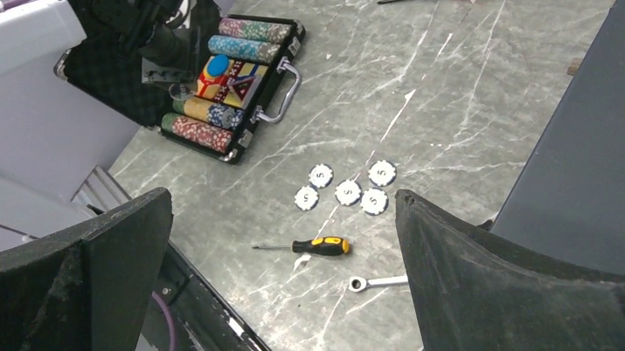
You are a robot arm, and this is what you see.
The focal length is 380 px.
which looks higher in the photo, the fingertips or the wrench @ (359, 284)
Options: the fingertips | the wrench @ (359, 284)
the fingertips
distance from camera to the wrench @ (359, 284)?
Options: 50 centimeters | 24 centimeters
50 centimeters
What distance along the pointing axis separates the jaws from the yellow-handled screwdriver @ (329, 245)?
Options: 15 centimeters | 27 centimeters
15 centimeters
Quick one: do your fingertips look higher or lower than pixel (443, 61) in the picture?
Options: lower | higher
lower
